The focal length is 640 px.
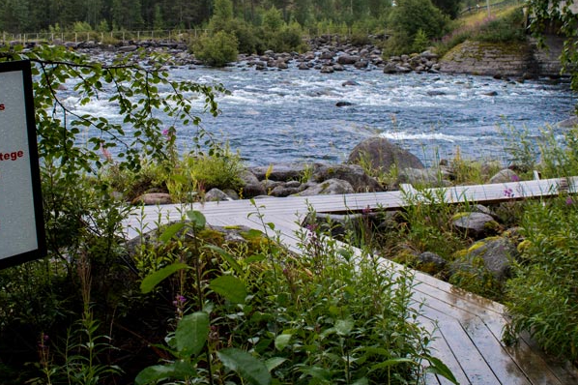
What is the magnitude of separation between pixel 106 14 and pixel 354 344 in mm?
69018

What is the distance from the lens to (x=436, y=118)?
17340 mm

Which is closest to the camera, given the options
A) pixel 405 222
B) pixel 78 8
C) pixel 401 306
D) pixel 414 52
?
pixel 401 306

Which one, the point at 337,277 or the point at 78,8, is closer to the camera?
the point at 337,277

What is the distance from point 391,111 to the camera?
61.1ft

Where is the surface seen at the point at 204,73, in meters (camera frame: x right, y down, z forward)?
(-3.99, -5.63, 29.86)

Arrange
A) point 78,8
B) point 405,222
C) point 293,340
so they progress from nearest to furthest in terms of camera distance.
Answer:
point 293,340 → point 405,222 → point 78,8

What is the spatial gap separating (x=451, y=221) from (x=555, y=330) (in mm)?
2645

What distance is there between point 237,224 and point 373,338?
9.90 ft

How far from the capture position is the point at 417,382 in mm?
2873

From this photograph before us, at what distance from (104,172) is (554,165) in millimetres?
5845

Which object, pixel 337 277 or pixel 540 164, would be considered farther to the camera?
pixel 540 164

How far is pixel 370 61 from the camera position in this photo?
120ft

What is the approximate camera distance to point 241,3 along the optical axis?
7556 cm

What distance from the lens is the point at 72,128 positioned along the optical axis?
309 cm

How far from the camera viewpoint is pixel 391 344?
300 centimetres

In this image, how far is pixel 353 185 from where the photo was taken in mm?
8432

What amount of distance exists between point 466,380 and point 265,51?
131ft

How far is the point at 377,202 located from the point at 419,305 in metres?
2.78

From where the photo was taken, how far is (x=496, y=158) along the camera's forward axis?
11.1 metres

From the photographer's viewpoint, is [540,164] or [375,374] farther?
[540,164]

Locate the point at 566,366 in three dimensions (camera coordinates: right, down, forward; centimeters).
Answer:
(142, 88, 345)

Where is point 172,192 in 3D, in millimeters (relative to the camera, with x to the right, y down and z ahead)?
(-1186, 2, 6515)
